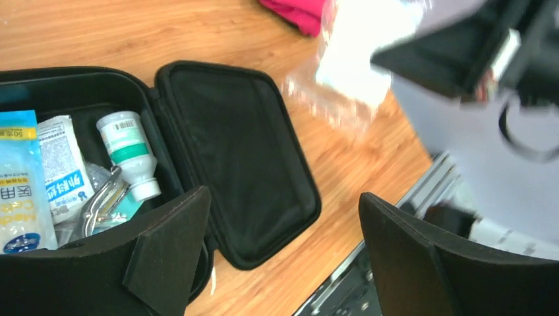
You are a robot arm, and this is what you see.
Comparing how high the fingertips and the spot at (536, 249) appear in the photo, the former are higher.
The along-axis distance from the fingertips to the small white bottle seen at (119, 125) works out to 0.143 m.
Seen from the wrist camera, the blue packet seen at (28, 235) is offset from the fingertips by 0.228 m left.
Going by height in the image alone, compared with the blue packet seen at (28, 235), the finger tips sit higher.
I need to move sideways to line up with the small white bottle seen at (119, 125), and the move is 0.183 m left.
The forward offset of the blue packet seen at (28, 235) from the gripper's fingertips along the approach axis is 0.024 m.
